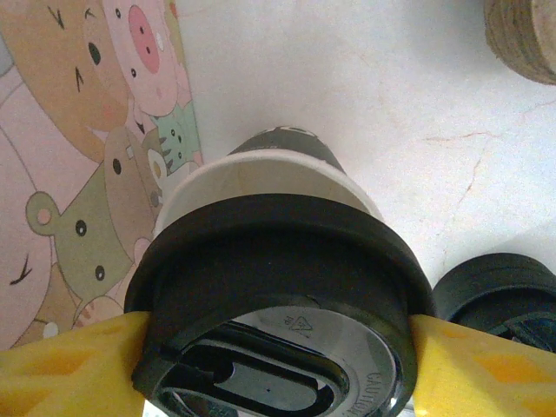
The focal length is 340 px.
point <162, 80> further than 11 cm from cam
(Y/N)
Y.
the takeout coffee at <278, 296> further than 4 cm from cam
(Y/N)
Y.
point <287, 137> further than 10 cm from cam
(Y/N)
Y.
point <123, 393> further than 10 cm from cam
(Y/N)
N.
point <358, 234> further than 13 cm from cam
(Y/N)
N.
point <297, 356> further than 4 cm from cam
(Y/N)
Y.
